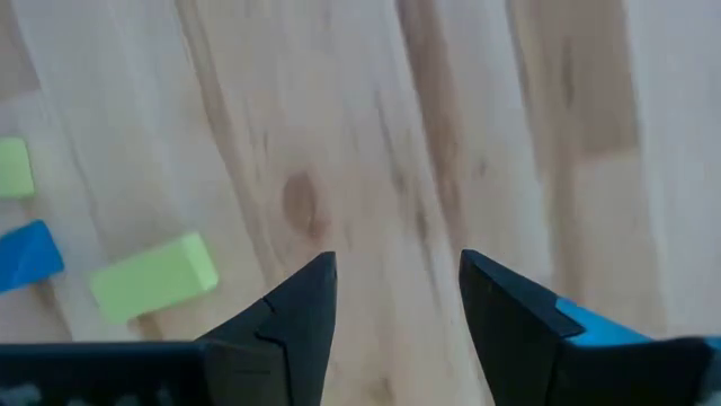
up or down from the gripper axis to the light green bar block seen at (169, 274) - down
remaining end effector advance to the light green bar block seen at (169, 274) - 7 cm
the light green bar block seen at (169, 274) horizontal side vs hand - left
